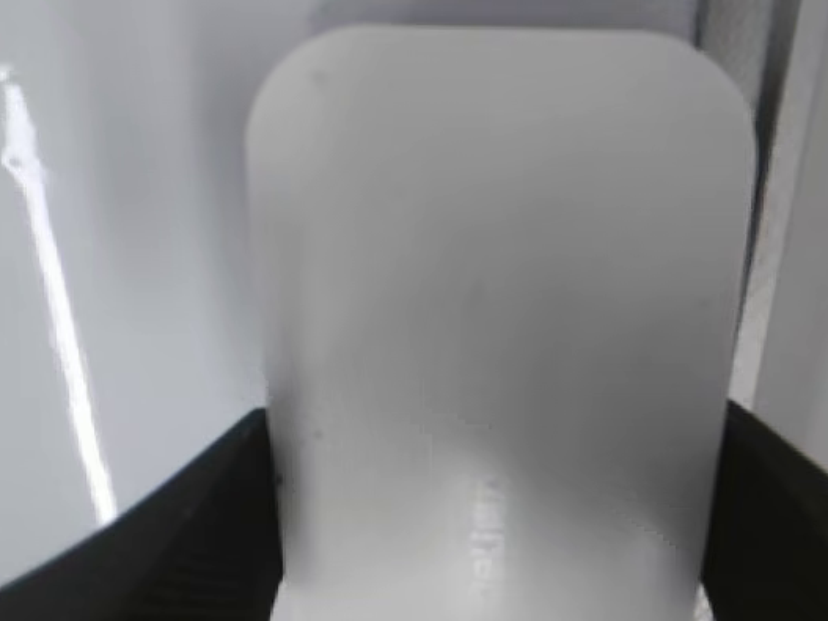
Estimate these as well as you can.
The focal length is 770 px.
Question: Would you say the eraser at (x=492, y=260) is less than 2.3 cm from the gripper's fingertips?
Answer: No

